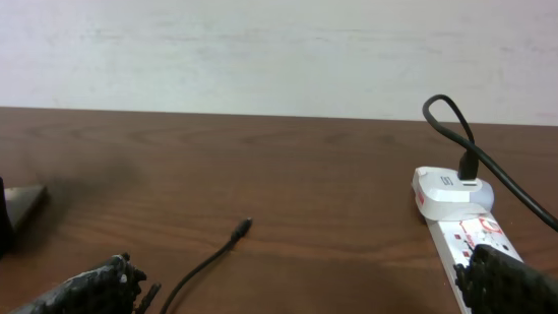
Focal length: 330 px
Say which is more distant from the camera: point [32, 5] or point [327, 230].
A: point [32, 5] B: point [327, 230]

A

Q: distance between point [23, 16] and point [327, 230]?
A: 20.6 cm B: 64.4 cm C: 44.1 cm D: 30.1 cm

B

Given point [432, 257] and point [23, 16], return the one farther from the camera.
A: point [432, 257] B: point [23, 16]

B

